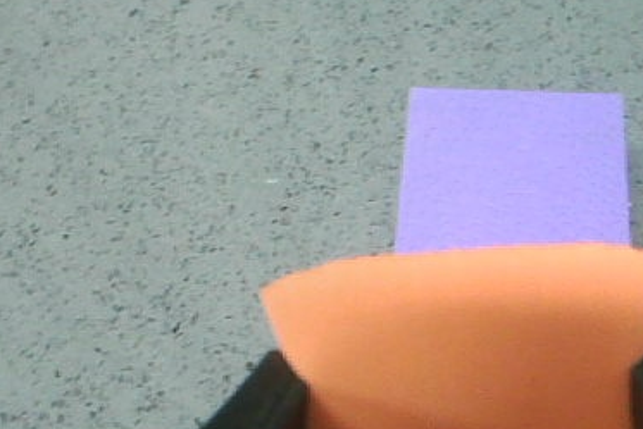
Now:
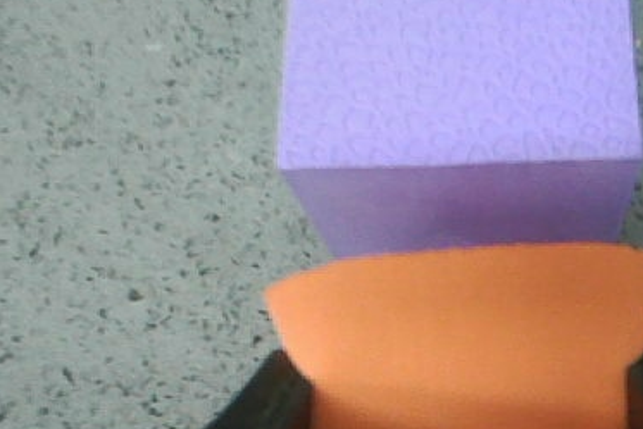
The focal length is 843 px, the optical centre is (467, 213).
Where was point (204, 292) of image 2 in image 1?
hidden
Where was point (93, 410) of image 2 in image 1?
out of view
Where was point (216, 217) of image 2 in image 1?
hidden
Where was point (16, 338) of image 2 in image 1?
[160, 391]
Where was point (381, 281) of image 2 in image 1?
moved
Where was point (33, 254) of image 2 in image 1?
[175, 329]
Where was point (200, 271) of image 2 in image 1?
hidden
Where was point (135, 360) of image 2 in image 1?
hidden
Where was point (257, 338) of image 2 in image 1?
hidden
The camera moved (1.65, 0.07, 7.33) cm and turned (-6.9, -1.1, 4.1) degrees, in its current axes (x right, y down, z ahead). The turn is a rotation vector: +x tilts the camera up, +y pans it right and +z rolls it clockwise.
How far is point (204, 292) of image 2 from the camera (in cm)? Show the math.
Same point in image 1: hidden, so can't triangulate
Depth by eye ≈ 19.5 cm
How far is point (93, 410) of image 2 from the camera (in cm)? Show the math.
Same point in image 1: out of view, so can't triangulate
Depth by eye ≈ 18.6 cm
